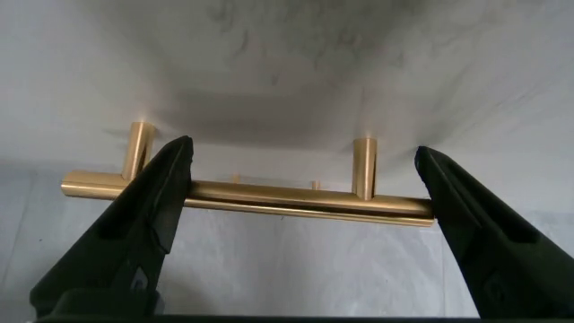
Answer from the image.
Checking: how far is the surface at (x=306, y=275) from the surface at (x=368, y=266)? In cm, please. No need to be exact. Approximately 11 centimeters
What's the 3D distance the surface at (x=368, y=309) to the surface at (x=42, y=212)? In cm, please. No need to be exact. Approximately 58 centimeters
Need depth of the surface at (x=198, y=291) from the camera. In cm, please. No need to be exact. Approximately 50 centimeters
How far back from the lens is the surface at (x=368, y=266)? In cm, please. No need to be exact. Approximately 49 centimeters
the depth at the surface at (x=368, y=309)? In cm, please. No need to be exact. Approximately 49 centimeters
